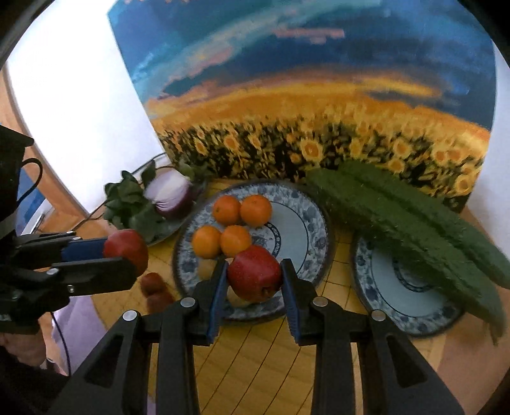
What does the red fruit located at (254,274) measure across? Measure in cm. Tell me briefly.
Maybe 2.9 cm.
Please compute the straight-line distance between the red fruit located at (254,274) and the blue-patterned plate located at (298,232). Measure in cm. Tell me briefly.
Looks like 10.9 cm.
